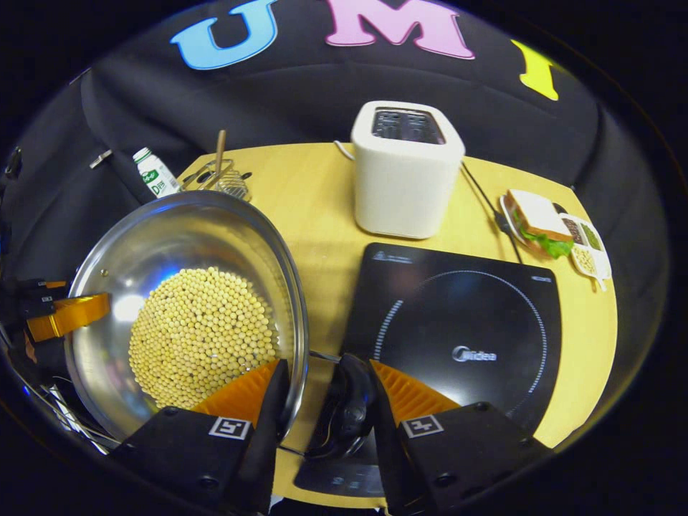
> Camera-to-spot at pixel [326, 294] range?
(1) 5.2 in
(2) 8.6 in
2
> Camera-to-spot at pixel [179, 113] range?
(1) 32.9 in
(2) 14.5 in
(3) 49.5 in
(4) 21.8 in
2
> Camera-to-spot at pixel [319, 192] range?
(1) 72.5 in
(2) 40.0 in
(3) 22.0 in
(4) 12.1 in
4
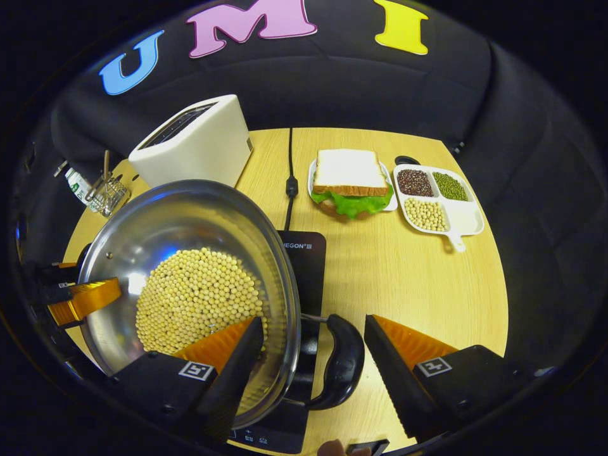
> Camera-to-spot at pixel [428, 158] range?
(1) 2.0 in
(2) 7.1 in
(3) 3.8 in
(4) 13.3 in
4
> Camera-to-spot at pixel [329, 346] range?
(1) 6.9 in
(2) 30.7 in
(3) 3.2 in
(4) 14.5 in
1
> Camera-to-spot at pixel [414, 154] range?
(1) 13.6 in
(2) 19.3 in
1
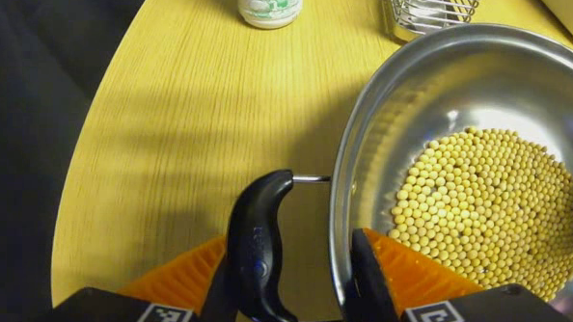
> Camera-to-spot at pixel [184, 276] range?
(1) 17.1 in
(2) 2.1 in
(3) 8.5 in
(4) 4.2 in
4
> Camera-to-spot at pixel [412, 179] range?
(1) 7.5 in
(2) 4.6 in
1
> Camera-to-spot at pixel [552, 112] range?
(1) 13.3 in
(2) 7.3 in
2
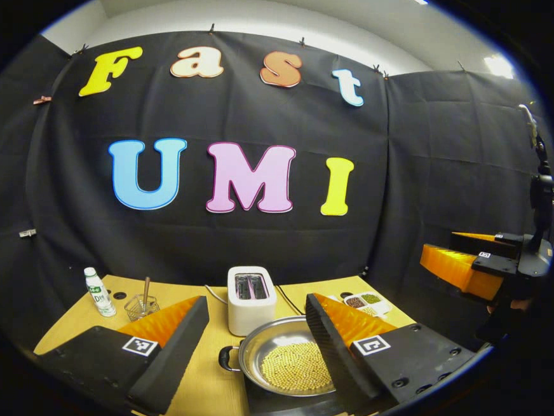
> Camera-to-spot at pixel [381, 162] range?
(1) 83.4 in
(2) 39.1 in
2
> Camera-to-spot at pixel [420, 170] range?
(1) 17.6 in
(2) 64.7 in
(3) 33.8 in
(4) 124.0 in
3
> Camera-to-spot at pixel [116, 193] range?
(1) 77.5 in
(2) 43.9 in
(3) 136.9 in
(4) 24.8 in
4
